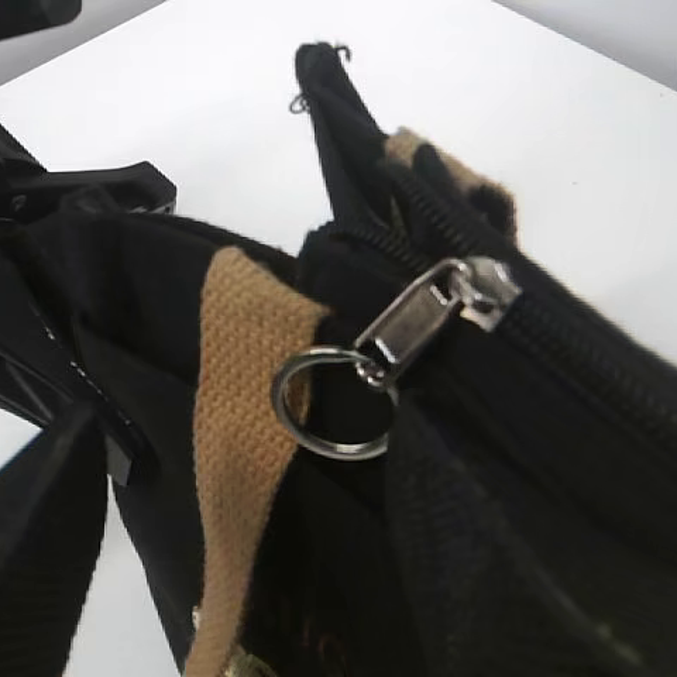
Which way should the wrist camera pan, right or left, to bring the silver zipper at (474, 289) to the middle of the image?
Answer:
Right.
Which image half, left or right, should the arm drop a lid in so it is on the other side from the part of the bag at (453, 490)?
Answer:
Left.
